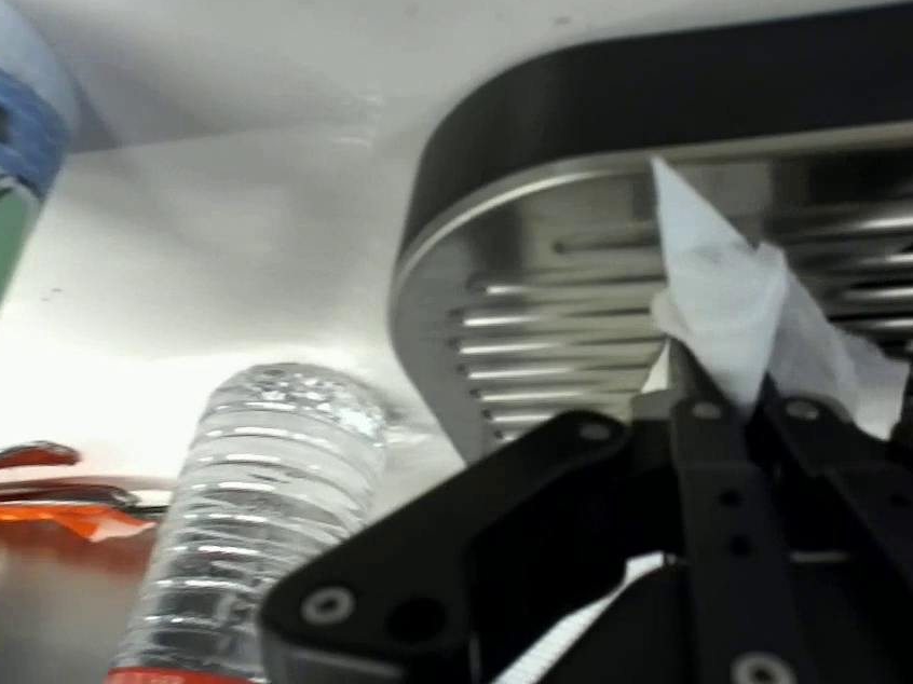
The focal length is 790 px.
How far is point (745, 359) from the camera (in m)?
0.142
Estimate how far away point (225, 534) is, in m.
0.228
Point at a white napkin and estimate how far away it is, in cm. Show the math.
Position in the image: (736, 308)
Opposite edges: (706, 369), (793, 273)
Apparent span = sqrt((793 - 706)^2 + (369 - 273)^2) = 130 px
Physical span ≈ 2.5 cm
Depth = focal length * physical span / apparent span = 790 * 2.5 / 130 = 15.2 cm
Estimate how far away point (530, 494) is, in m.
0.105
